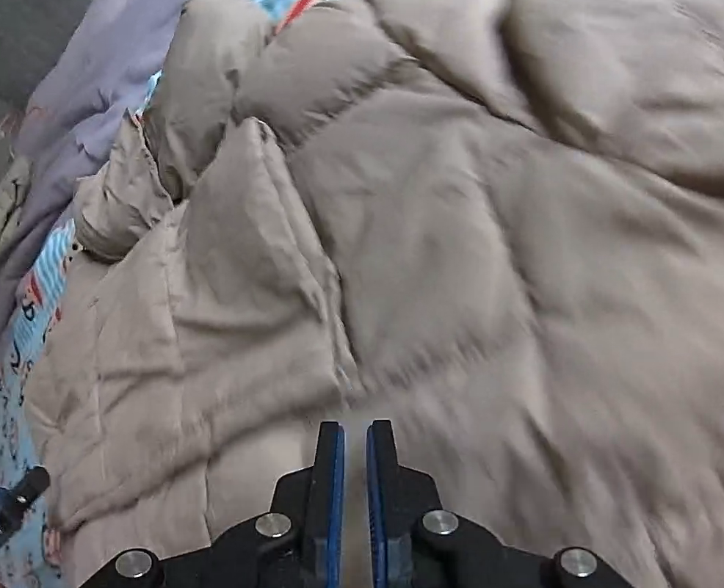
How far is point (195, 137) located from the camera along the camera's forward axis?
276 mm

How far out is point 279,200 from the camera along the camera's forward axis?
0.639ft

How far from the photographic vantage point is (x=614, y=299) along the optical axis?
5.06 inches

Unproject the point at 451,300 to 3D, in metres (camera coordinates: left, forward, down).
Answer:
(-0.031, 0.152, 0.002)

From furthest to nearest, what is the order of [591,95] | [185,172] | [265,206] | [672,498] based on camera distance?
[185,172] → [265,206] → [591,95] → [672,498]

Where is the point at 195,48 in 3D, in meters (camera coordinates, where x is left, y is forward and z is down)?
(0.110, 0.257, -0.168)

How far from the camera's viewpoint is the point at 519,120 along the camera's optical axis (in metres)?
0.16

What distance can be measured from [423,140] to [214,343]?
13.1 cm

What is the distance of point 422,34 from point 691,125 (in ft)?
0.40

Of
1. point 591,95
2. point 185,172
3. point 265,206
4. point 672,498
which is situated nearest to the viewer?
point 672,498

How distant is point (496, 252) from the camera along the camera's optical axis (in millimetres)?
149

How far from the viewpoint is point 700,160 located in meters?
0.12

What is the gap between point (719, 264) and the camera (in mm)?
114

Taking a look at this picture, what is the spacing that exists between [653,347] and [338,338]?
0.11m

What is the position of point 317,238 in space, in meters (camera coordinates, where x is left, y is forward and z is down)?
(0.019, 0.189, -0.024)

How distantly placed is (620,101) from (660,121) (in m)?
0.02

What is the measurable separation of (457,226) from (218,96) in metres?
0.19

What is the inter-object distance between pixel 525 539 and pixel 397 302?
93mm

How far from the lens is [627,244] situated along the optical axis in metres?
0.13

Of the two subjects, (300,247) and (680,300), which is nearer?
(680,300)

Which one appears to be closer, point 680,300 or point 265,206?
point 680,300

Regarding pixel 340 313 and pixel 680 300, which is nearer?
pixel 680 300

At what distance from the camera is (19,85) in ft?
3.81
